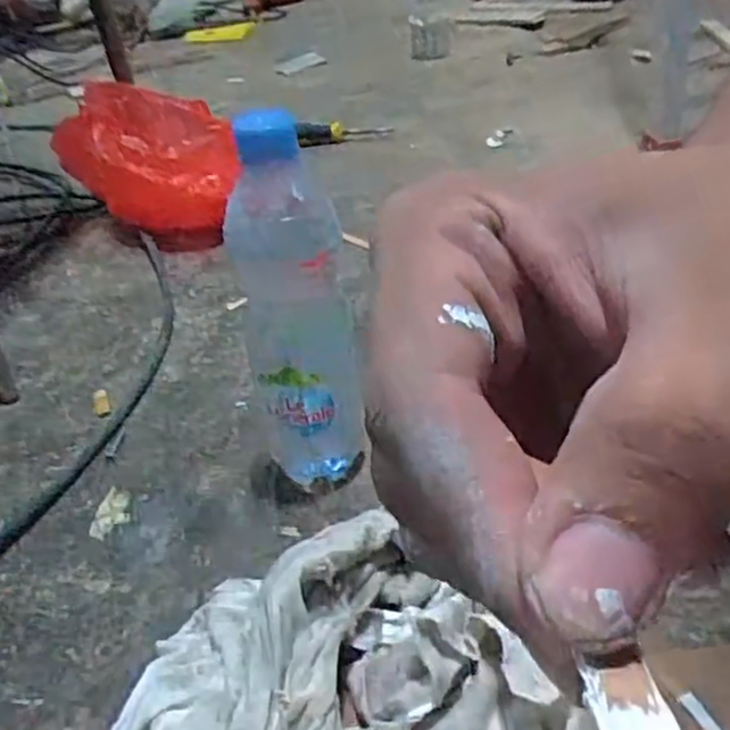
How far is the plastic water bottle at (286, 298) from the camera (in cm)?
44.6
